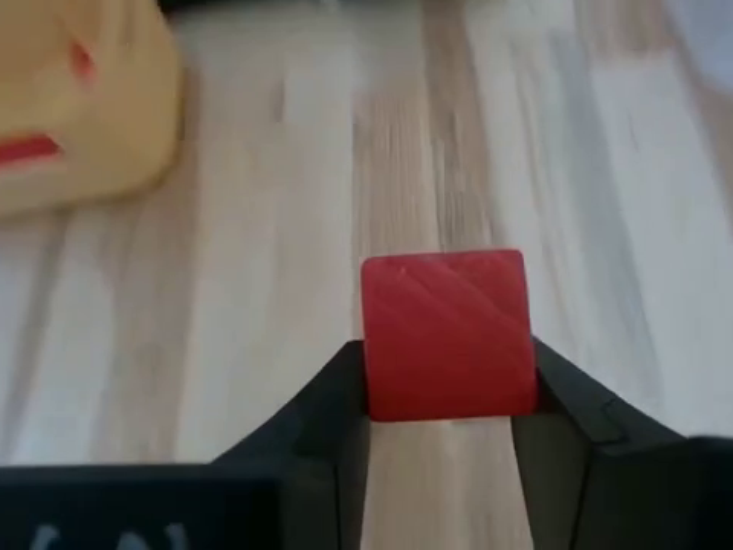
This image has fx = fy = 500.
1. How far is the red cube located at (446,336) from me, looking through this camera?
(a) 4.4 cm
(b) 8.7 cm
(b) 8.7 cm
2. Find the distance between pixel (52,430) and the camera.
(a) 36.1 cm
(b) 17.9 cm
(c) 25.4 cm
(c) 25.4 cm
3. Guess how far pixel (142,379) is from the lens.
(a) 175.9 cm
(b) 48.3 cm
(c) 92.2 cm
(d) 25.3 cm
(d) 25.3 cm
4. From the camera, how far is pixel (187,265)?
(a) 6.8 cm
(b) 27.4 cm
(c) 10.8 cm
(d) 17.2 cm
(b) 27.4 cm
5. Which one is less deep in the scene, pixel (5,200) or pixel (687,90)?
(a) pixel (687,90)
(b) pixel (5,200)
(a) pixel (687,90)
6. what's the real distance pixel (52,430) to the red cube located at (446,336)
(a) 111.0 cm
(b) 52.9 cm
(c) 12.0 cm
(d) 25.2 cm
(d) 25.2 cm
7. How far does pixel (100,74) sit from pixel (5,200)?
(a) 11.9 cm
(b) 18.0 cm
(c) 41.0 cm
(d) 27.1 cm
(a) 11.9 cm
